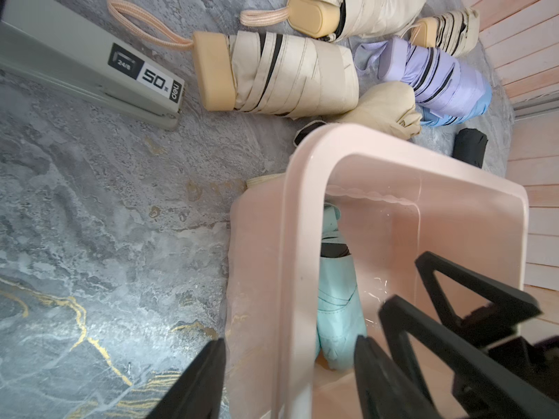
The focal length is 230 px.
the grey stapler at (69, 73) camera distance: 142 mm
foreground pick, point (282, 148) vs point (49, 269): point (49, 269)
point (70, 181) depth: 164 mm
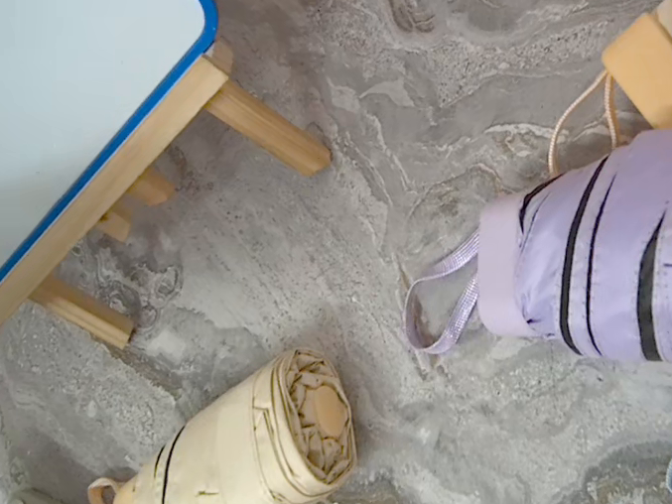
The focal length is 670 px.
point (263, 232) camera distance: 399 mm
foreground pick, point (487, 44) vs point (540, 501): point (540, 501)
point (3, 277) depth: 403 mm
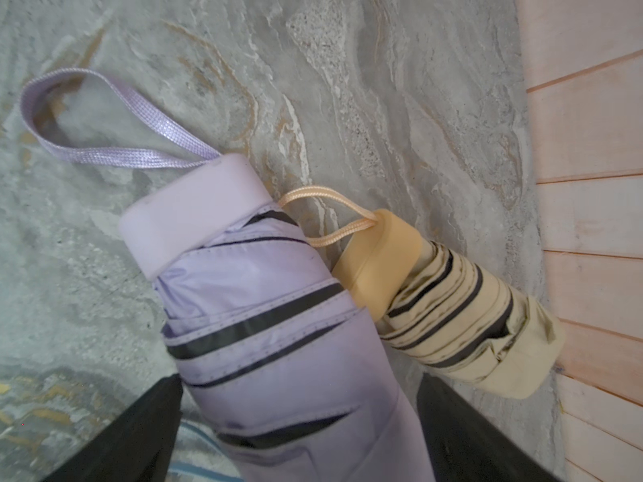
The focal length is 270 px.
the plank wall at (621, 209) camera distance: 227 mm
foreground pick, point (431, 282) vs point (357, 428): point (357, 428)
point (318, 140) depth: 141 mm
